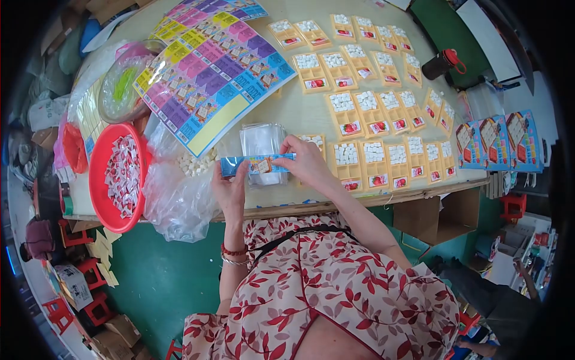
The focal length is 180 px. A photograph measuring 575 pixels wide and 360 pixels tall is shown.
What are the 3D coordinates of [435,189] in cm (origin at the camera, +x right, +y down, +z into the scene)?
(49.8, 1.0, 44.9)

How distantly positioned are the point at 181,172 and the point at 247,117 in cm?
22.0

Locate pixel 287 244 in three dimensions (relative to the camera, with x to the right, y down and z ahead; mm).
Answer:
(9, 118, 357)

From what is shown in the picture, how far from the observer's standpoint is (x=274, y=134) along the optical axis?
378 mm

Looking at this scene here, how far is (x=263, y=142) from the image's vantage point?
0.374m

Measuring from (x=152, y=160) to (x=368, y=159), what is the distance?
56.5 cm

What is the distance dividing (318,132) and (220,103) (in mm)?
253

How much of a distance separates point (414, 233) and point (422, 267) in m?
0.874

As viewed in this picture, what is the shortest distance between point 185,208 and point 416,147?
0.655 meters

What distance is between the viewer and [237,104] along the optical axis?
37.8 centimetres

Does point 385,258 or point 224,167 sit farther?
point 224,167

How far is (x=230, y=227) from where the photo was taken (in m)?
0.330

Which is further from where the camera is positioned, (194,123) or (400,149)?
(400,149)

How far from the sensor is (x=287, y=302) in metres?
0.196

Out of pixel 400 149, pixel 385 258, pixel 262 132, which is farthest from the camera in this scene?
pixel 400 149

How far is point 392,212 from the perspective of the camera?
1086 millimetres

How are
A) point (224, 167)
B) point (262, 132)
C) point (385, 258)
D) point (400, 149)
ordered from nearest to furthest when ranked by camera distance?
point (385, 258) < point (224, 167) < point (262, 132) < point (400, 149)

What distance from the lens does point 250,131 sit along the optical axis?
1.245 feet

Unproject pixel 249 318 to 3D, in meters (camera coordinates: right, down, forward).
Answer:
(-0.042, 0.162, 0.180)

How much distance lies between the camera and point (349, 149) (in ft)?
1.464

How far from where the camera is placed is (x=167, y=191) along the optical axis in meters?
0.369

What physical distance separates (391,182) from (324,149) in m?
0.213

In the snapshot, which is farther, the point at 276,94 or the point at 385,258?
the point at 276,94
